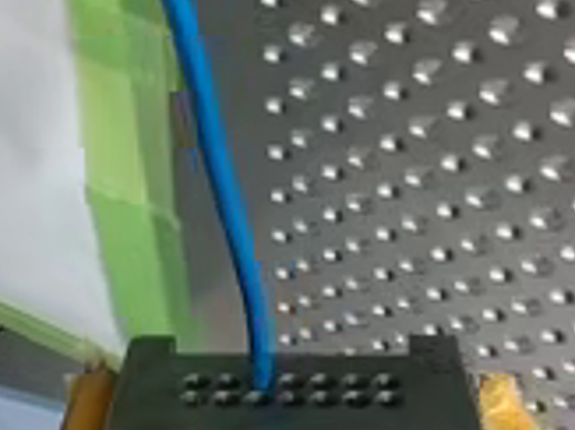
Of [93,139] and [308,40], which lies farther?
[93,139]

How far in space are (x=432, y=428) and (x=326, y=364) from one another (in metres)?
0.016

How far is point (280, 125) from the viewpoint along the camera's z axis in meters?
0.344

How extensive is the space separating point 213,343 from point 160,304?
28mm

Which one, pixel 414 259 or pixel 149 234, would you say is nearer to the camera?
pixel 414 259

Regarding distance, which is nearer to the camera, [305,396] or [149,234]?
[305,396]

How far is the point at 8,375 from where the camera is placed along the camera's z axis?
1.123 meters

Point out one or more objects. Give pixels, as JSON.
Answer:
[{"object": "blue cable", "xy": [202, 96]}]

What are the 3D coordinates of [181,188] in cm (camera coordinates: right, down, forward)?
(-3.9, -1.0, 39.3)

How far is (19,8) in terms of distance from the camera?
1.227ft

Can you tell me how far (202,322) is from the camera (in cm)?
44.9

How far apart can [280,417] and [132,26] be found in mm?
251

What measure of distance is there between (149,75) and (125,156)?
0.155 ft

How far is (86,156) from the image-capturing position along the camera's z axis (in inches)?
16.09

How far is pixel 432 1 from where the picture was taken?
0.285 meters

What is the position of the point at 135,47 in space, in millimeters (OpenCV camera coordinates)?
(-50, -55, 353)

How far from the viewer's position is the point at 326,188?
13.89 inches

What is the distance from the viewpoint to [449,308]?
1.189ft
